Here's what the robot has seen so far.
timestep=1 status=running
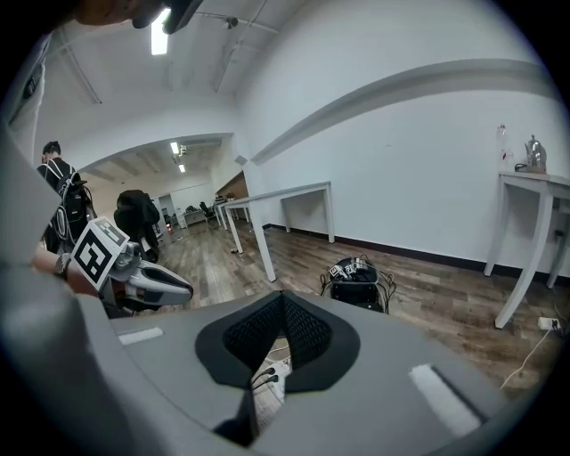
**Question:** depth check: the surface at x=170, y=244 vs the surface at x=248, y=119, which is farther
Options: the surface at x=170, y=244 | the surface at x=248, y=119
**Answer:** the surface at x=170, y=244

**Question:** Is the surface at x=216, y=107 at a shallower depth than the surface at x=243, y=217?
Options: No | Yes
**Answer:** Yes

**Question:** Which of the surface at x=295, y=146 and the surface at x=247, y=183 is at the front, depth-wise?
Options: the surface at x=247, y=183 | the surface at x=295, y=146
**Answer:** the surface at x=295, y=146

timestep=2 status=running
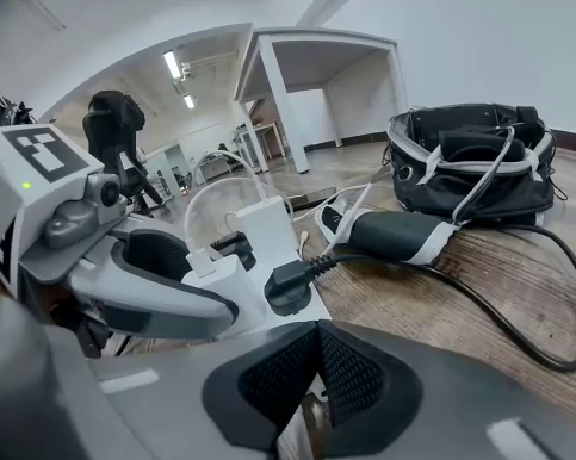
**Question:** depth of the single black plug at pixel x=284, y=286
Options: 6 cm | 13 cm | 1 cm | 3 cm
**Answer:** 13 cm

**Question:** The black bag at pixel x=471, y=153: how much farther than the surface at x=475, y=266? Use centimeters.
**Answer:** 2 cm

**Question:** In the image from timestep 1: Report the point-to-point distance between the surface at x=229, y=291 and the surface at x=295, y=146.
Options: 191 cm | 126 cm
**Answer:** 191 cm

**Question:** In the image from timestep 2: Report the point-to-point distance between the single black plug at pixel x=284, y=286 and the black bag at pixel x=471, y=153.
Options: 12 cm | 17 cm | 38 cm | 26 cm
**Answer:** 26 cm

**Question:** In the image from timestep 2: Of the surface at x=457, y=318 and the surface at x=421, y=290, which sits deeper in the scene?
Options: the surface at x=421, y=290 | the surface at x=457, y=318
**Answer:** the surface at x=421, y=290

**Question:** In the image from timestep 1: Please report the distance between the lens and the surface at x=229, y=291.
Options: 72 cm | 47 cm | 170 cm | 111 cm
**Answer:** 111 cm

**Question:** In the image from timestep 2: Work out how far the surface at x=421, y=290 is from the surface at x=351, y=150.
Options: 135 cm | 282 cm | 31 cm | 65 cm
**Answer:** 135 cm

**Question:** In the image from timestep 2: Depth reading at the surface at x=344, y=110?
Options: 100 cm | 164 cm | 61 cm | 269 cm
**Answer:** 164 cm

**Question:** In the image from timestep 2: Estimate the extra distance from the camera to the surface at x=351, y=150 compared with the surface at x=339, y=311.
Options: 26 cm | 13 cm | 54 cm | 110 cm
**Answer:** 110 cm

